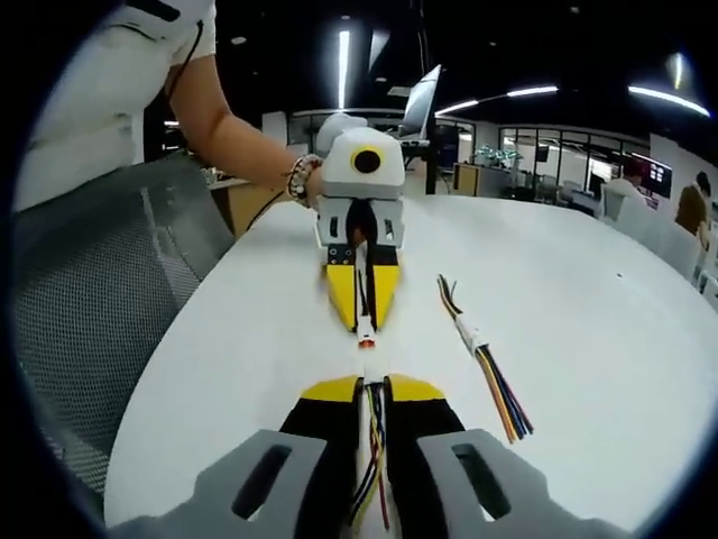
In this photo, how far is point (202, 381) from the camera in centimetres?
11.3

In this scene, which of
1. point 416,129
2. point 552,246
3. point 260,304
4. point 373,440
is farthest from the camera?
point 416,129

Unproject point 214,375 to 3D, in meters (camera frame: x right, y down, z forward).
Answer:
(-0.098, 0.065, 0.119)

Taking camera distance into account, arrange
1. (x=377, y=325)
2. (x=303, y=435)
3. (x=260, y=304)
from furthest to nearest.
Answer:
(x=260, y=304)
(x=377, y=325)
(x=303, y=435)

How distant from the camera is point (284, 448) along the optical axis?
50 millimetres

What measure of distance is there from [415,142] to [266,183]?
43.7 cm

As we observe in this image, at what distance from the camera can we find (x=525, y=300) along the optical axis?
18.8cm

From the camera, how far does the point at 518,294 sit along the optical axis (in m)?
0.20

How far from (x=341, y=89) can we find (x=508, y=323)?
5.93 m

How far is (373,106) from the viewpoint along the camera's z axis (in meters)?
5.25

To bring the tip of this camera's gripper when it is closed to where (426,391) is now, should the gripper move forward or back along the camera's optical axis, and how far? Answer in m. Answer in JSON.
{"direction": "back", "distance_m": 0.040}

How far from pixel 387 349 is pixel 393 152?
0.16m

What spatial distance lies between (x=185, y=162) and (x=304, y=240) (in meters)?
0.23

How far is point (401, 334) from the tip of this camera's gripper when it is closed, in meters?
0.04

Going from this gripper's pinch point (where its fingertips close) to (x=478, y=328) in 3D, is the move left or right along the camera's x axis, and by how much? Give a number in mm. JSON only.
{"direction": "right", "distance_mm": 71}

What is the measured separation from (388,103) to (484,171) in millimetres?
3129

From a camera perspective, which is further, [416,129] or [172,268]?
[416,129]

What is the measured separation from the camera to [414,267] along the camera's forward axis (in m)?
0.25

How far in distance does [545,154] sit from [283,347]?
528.1 cm

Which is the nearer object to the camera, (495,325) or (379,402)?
(379,402)

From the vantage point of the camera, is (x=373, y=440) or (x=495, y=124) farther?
(x=495, y=124)

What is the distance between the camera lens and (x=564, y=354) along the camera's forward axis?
4.89 inches

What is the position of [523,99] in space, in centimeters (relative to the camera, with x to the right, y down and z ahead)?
(346.4, -390.1, 333.0)

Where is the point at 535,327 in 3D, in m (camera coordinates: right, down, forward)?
(0.136, 0.043, 0.154)

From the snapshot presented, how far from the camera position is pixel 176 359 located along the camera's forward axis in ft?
0.41

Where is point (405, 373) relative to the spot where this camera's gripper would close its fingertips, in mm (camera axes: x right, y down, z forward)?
(11, 2, 2)

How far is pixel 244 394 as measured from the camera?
111 mm
